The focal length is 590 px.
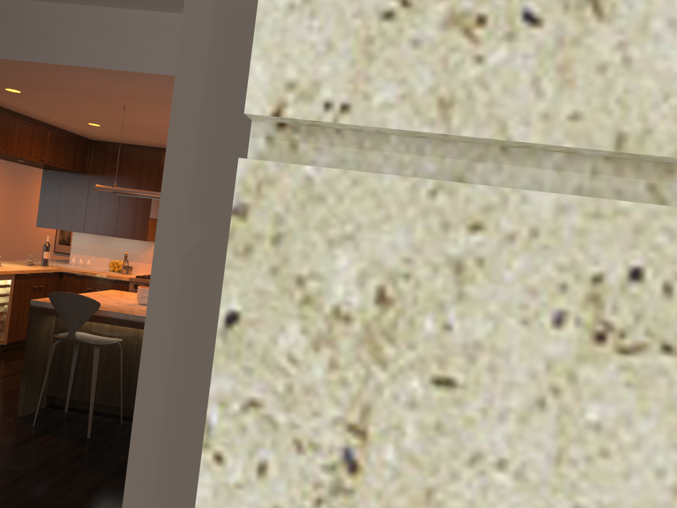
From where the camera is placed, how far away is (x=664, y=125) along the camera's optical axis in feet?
0.76

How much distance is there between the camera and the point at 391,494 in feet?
0.80

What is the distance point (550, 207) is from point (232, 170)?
0.58 ft

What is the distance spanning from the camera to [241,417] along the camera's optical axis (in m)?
0.25

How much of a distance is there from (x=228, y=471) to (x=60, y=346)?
512cm

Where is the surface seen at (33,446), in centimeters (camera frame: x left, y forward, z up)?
(208, 401, -132)

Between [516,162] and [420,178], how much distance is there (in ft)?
0.14

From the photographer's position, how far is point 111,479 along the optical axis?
12.0 ft

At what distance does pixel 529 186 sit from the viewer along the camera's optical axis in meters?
0.25

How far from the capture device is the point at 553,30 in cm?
24

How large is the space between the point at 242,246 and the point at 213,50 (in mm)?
141

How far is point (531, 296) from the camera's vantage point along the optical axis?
0.78ft

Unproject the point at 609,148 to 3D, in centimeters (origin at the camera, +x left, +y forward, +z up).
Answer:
(-11, 23, 4)

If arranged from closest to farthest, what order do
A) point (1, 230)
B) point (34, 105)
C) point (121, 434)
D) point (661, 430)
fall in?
1. point (661, 430)
2. point (121, 434)
3. point (34, 105)
4. point (1, 230)

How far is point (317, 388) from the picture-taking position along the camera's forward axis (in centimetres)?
25

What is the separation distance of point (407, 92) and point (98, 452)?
440 cm

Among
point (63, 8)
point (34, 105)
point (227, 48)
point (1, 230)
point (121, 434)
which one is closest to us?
point (227, 48)

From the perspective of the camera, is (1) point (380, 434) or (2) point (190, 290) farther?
(2) point (190, 290)

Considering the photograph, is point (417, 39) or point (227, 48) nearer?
point (417, 39)

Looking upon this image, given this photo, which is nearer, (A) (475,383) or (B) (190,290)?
(A) (475,383)

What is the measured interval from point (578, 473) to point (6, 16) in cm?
471

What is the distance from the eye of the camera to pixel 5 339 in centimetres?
641

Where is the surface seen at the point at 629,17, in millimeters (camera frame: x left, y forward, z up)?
(-115, 233, 94)
